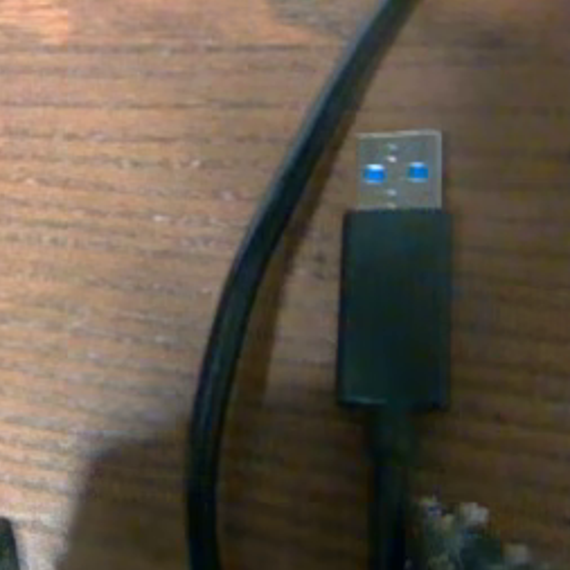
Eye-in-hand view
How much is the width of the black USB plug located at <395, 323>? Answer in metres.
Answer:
0.014 m
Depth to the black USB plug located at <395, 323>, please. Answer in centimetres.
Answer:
9.9 cm
